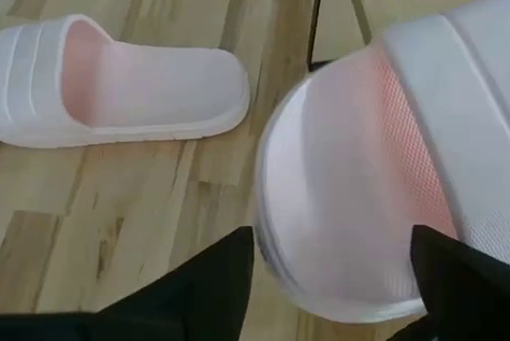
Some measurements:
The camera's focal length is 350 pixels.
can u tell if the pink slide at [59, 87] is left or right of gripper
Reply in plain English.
The pink slide at [59, 87] is positioned to the gripper's left.

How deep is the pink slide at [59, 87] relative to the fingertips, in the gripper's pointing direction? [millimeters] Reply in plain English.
The approach-axis offset between the TCP and the pink slide at [59, 87] is 162 mm.

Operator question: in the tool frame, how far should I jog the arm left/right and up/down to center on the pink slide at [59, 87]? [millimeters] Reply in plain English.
The alignment correction needed for the pink slide at [59, 87] in the end effector's frame is 189 mm left and 31 mm up.

